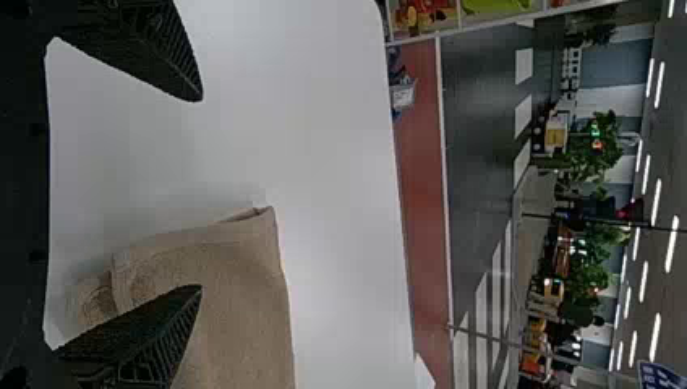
How distant is point (396, 80) from point (425, 206)? (Unit: cm) Return JSON.
=> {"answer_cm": 121}
Which is closer to the camera if you compare point (396, 80) and point (512, 331)? Return JSON.
=> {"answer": "point (396, 80)"}
which is deeper point (425, 206) or point (379, 34)
Return JSON.
=> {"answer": "point (425, 206)"}
So how far away from us is point (433, 72) in this picture? (Unit: cm) Return JSON.
=> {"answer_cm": 289}
Tell me how far into the scene point (540, 85) sits, measured from the camera. (Unit: cm) Return JSON.
=> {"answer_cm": 838}
i need the depth for point (640, 263)
(Unit: cm) Return JSON.
=> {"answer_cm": 910}
Next, the distance between point (512, 331) and point (379, 34). (Unit: cm) Return JSON.
=> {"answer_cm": 797}
Tell me how far it is between point (540, 85) and point (640, 263). (Unit: cm) Return JSON.
=> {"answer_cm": 544}
